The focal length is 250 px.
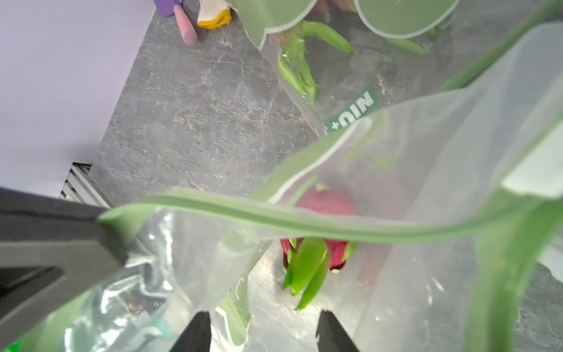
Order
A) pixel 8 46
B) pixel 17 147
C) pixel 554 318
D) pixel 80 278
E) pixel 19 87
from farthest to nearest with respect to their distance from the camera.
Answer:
pixel 17 147 > pixel 19 87 > pixel 8 46 > pixel 554 318 > pixel 80 278

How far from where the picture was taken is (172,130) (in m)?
0.467

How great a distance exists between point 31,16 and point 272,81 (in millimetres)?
428

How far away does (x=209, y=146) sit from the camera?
0.433 meters

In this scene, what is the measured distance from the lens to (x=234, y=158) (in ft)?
1.356

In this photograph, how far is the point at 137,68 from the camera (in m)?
0.516

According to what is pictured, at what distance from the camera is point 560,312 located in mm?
266

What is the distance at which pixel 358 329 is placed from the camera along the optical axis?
1.075ft

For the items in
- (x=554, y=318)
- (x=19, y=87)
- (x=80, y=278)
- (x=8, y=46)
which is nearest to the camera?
(x=80, y=278)

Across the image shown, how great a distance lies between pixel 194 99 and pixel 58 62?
0.282 m

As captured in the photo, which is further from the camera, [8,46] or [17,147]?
[17,147]

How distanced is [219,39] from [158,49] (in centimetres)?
15.1

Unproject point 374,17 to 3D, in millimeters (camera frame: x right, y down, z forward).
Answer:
(95, -152, 274)

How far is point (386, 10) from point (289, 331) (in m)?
0.385

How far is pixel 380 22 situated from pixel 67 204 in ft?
0.999

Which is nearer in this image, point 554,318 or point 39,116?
point 554,318

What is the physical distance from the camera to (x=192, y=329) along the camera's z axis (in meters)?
0.078

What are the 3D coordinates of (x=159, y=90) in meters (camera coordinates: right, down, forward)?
(-0.245, -0.159, 0.488)

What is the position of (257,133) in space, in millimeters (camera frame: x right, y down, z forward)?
(-40, -62, 402)

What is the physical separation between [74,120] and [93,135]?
5.2 cm

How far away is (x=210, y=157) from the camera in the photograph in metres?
0.431

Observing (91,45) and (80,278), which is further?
(91,45)

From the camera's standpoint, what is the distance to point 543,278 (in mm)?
271
